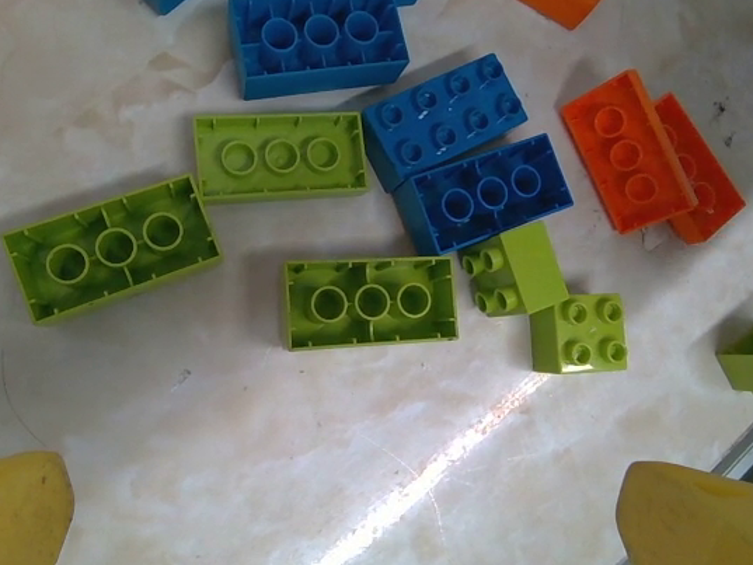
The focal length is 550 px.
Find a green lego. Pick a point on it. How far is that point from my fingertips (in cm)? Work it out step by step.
Where the fingertips would meet: pixel (345, 484), depth ≈ 9.4 cm
Green lego: pixel (255, 159), depth ≈ 20.4 cm
Forward = object depth − fingertip depth = 20.4 − 9.4 = 11.0 cm
Right of the fingertips ≈ -3.2 cm
Down from the fingertips ≈ -8.0 cm
Straight-line distance = √(forward² + right² + down²) = √(11.0² + (-3.2)² + (-8.0)²) = 14.0 cm
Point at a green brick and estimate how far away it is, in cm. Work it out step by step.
Position in the image: (77, 261)
Opposite edges: (19, 281), (204, 216)
Apparent size = √((204 − 19)² + (281 − 216)²) = 196 px
Actual size ≈ 6.2 cm
Distance = focal length × actual size / apparent size = 550 × 6.2 / 196 = 17.4 cm
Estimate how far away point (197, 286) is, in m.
0.207
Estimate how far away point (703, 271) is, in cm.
25.9
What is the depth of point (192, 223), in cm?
19.4
